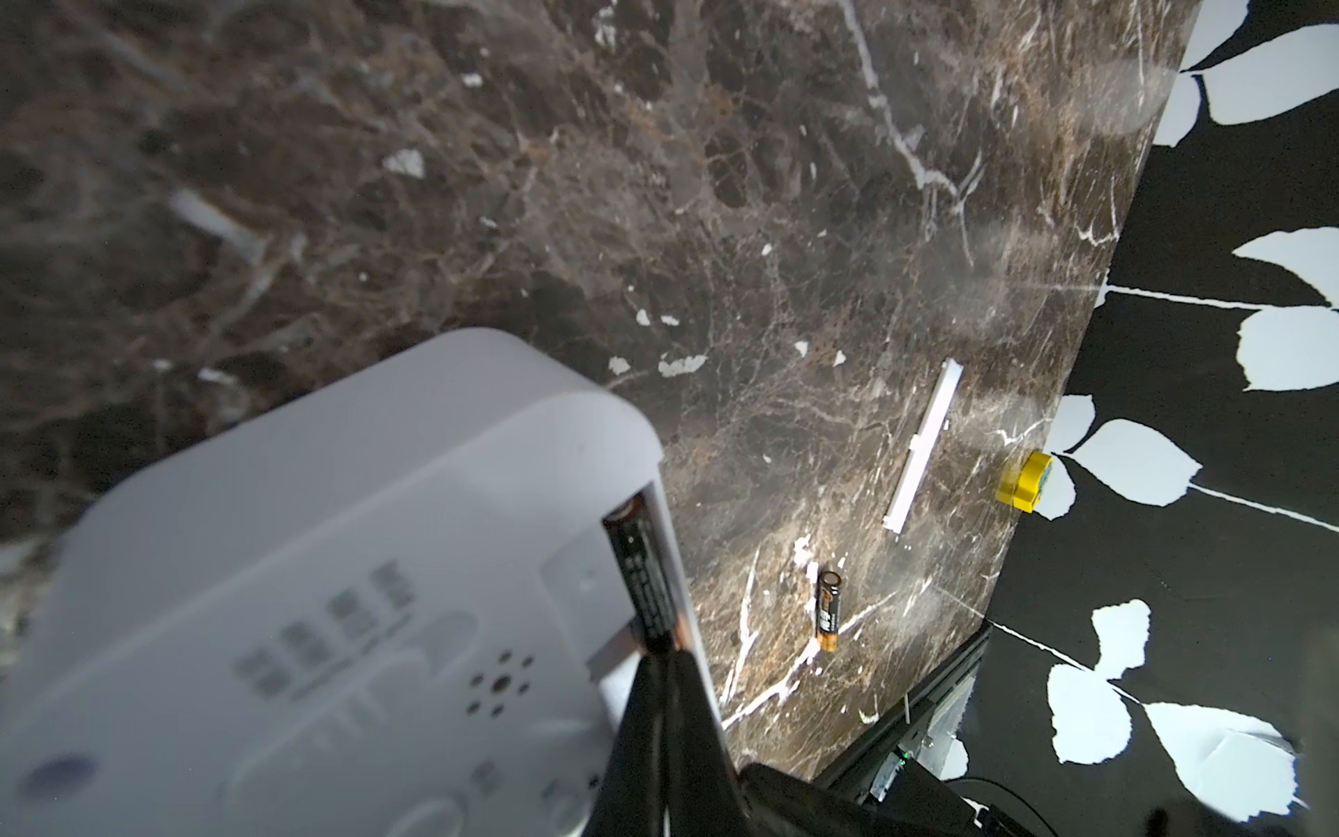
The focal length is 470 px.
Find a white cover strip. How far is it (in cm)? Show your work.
Position in the image: (923, 450)
Opposite edges: (889, 529), (954, 360)
Span in pixels = sqrt((954 - 889)^2 + (529 - 360)^2) = 181 px
Real span ≈ 9.6 cm
Distance from the camera = focal length * real span / span in pixels = 470 * 9.6 / 181 = 24.9 cm
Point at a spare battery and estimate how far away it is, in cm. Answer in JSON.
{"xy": [830, 609], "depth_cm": 23.0}
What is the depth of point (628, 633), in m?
0.081
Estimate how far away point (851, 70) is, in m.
0.148
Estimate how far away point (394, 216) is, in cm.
8.2
